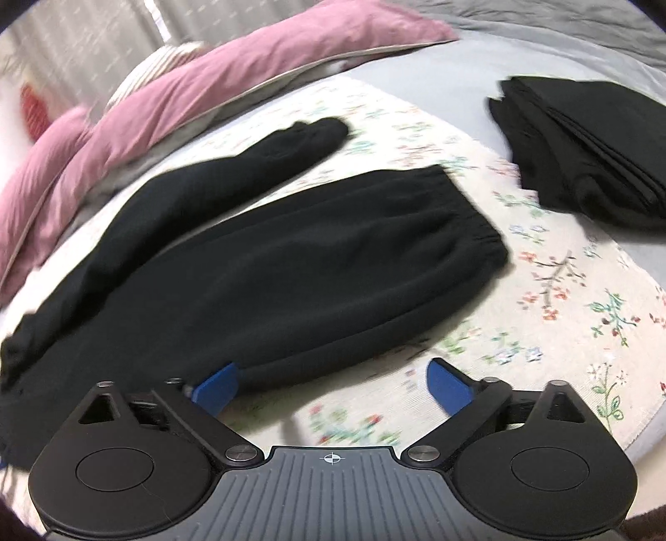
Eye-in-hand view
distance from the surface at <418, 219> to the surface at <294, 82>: 61.1 centimetres
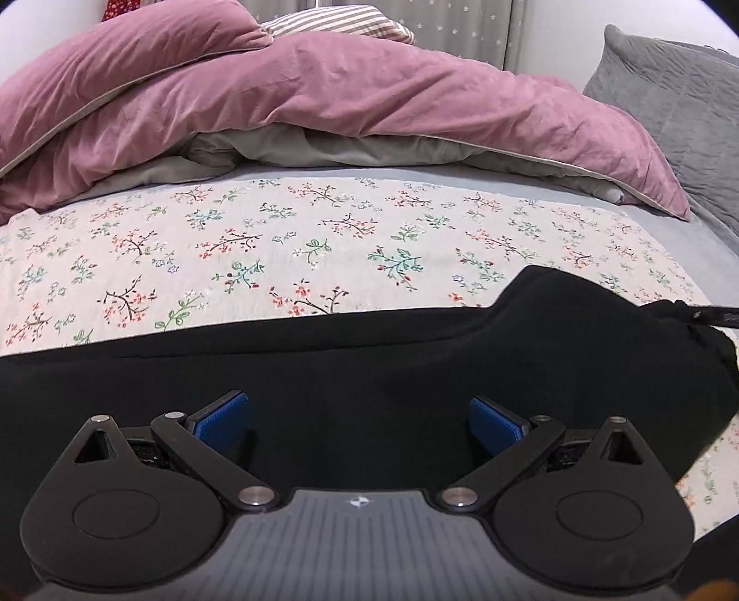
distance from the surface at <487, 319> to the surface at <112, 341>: 23.3 centimetres
